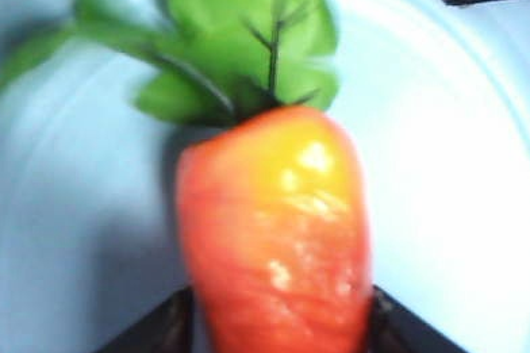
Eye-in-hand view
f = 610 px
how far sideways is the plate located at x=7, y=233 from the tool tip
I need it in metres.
left: 0.066 metres

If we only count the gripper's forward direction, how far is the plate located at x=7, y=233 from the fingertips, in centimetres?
about 2.0 centimetres

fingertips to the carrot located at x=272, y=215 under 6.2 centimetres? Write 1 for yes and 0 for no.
1

